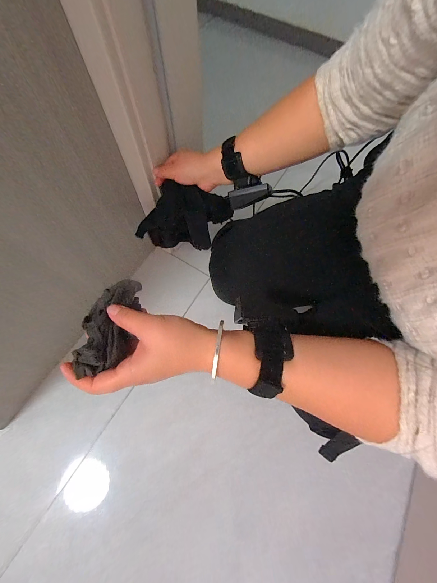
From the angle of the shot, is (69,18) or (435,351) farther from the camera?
(69,18)

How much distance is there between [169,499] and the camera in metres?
0.52

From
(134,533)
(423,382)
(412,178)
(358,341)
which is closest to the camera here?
(412,178)

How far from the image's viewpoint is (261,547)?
1.641 feet

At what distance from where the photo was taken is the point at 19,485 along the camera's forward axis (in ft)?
1.74

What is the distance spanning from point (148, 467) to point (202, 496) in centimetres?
13.3

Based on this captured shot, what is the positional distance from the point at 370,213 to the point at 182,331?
19.7cm

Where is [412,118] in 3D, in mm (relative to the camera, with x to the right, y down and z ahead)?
(142, -126, 177)

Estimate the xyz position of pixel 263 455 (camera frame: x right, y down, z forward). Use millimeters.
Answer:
(100, 369, 544)

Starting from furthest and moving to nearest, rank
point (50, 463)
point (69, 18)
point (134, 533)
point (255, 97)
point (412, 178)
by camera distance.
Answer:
point (255, 97) → point (50, 463) → point (134, 533) → point (69, 18) → point (412, 178)

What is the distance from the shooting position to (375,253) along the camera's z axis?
0.21 metres

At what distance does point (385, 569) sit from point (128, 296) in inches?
28.83

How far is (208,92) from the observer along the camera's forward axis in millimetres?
605

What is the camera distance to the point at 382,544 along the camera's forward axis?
0.49m

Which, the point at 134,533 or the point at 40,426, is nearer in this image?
the point at 134,533

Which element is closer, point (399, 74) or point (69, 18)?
point (399, 74)

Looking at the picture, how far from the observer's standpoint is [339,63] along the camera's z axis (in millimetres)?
244

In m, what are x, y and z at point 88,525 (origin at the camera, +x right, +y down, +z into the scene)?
(-0.268, 0.484, 0.502)

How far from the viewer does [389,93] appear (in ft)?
0.70

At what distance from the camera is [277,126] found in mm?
328

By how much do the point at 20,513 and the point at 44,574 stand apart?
124 millimetres

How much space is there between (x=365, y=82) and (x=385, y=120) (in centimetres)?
4.6

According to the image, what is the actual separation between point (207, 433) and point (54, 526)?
1.179 ft
